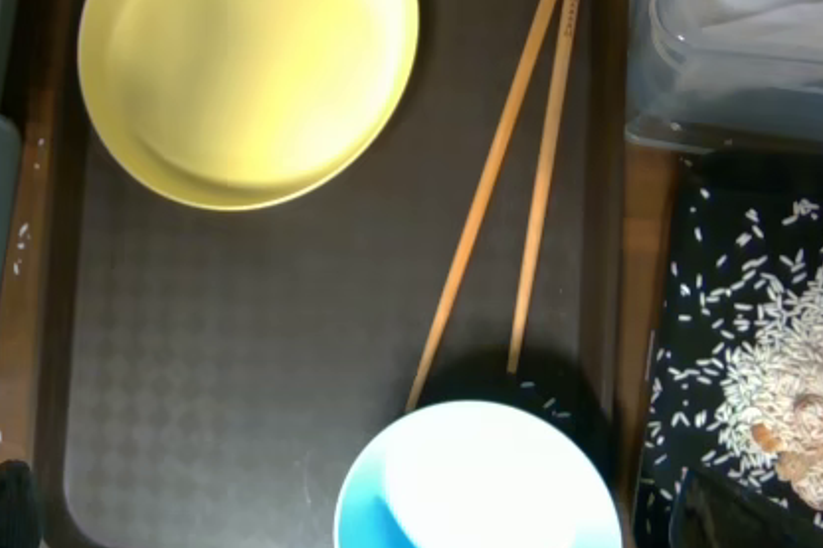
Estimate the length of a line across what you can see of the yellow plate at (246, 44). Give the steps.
Physical span: about 17.9 cm
Edge pixels: (80, 71), (408, 71)
Span in pixels = 408 - 80 = 328 px
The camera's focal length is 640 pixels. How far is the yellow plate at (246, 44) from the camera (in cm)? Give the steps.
Depth = focal length * physical span / span in pixels = 640 * 17.9 / 328 = 34.9 cm
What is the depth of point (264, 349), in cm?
34.1
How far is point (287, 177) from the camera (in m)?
0.338
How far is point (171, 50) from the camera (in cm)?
35.6
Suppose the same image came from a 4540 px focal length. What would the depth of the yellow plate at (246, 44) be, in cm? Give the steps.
Depth = focal length * physical span / span in pixels = 4540 * 17.9 / 328 = 247.8 cm
